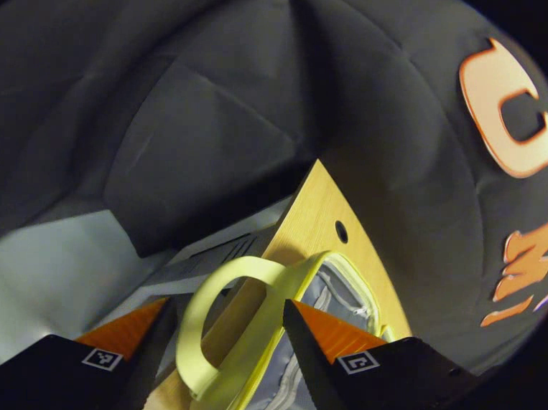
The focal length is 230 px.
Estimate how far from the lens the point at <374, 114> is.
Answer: 17.4 inches.
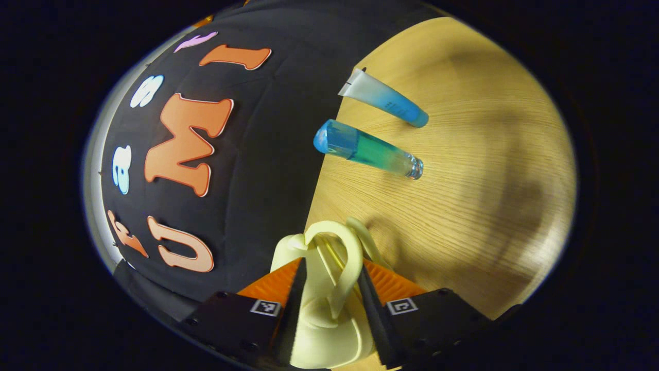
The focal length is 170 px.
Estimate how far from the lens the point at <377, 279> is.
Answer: 3.7 inches.
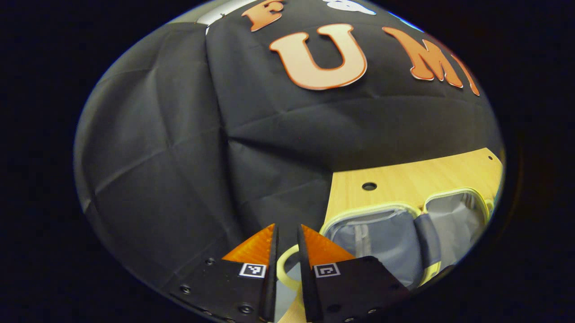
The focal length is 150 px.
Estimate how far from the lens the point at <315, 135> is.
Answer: 21.8 inches.
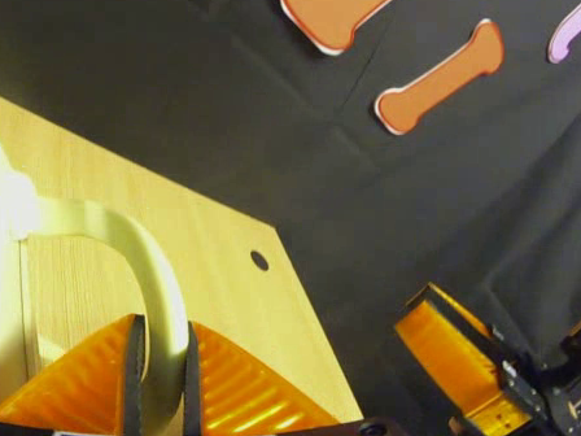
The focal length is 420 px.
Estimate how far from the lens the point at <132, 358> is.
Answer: 4.5 inches.
